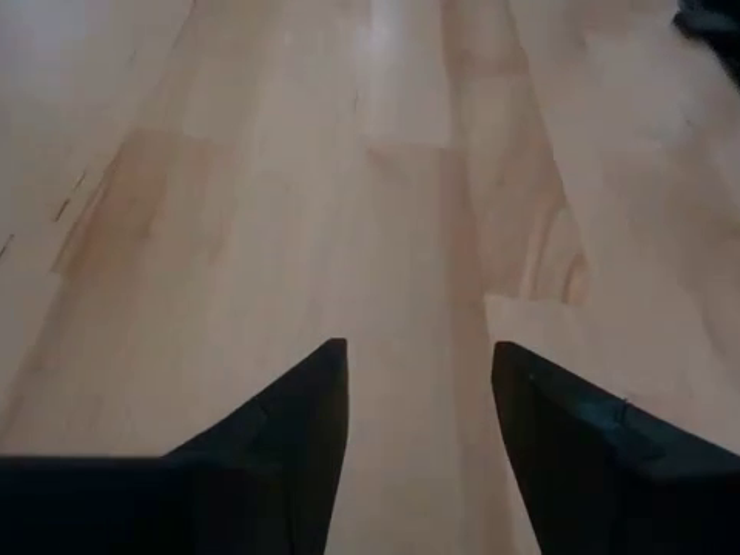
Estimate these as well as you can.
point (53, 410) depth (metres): 0.135
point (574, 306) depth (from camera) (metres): 0.189
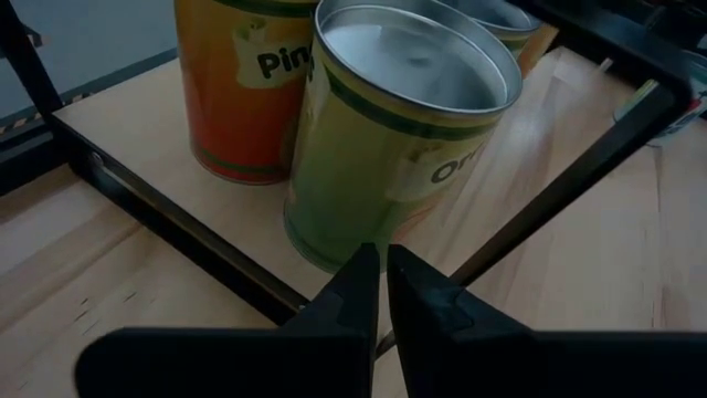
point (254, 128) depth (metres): 0.155
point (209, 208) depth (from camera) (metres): 0.166
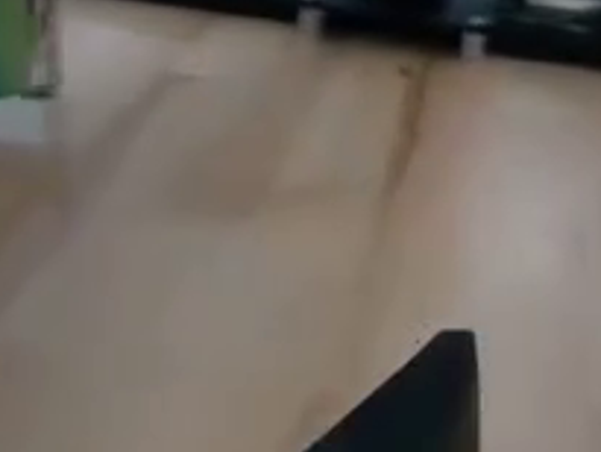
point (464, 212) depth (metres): 0.430
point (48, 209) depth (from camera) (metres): 0.414
